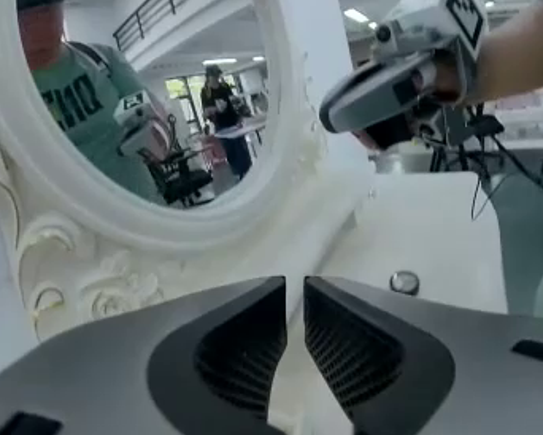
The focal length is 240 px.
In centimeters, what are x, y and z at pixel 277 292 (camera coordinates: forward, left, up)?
(11.1, -0.2, -3.4)

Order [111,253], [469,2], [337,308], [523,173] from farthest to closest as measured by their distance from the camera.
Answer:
1. [523,173]
2. [111,253]
3. [469,2]
4. [337,308]

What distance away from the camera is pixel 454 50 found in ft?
0.436

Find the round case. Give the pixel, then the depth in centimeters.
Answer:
[402, 281], 34.6 centimeters

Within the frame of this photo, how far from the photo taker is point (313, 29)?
526 millimetres

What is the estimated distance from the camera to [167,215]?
29.1 centimetres

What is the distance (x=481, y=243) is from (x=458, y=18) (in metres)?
0.395

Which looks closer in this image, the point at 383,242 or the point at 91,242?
the point at 91,242

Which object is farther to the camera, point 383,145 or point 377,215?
point 377,215

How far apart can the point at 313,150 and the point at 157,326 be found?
518 millimetres

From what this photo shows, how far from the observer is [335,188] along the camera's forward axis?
0.533 meters

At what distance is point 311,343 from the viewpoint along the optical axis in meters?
0.114

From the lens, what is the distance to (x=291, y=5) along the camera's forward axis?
1.356 ft

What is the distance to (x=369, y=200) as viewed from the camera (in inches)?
21.55

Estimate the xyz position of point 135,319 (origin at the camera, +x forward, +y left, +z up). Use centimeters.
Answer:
(8.0, 4.7, -3.7)

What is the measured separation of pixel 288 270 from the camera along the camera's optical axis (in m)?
0.374

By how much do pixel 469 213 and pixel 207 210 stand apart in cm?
52.1

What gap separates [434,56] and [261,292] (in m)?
0.226
